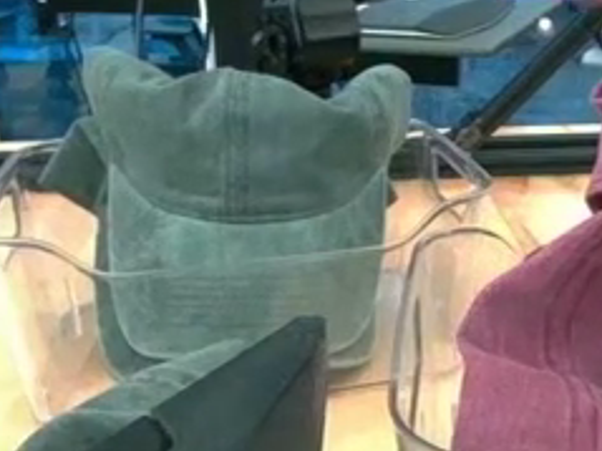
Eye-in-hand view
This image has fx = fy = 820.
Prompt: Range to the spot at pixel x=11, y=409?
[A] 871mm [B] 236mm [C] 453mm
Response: C

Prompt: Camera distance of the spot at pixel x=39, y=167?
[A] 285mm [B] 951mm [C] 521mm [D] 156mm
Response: C

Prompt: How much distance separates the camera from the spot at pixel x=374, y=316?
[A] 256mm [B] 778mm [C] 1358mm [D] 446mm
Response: D

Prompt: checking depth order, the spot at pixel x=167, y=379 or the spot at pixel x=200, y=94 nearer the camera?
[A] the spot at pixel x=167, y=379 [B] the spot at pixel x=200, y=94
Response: A

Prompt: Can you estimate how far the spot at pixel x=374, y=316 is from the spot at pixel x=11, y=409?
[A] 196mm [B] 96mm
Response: A

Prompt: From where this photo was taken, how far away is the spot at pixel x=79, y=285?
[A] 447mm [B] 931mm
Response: A

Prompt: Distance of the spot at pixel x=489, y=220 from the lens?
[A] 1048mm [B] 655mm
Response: B

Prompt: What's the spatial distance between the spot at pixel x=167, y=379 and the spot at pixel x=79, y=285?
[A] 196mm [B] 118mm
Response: B

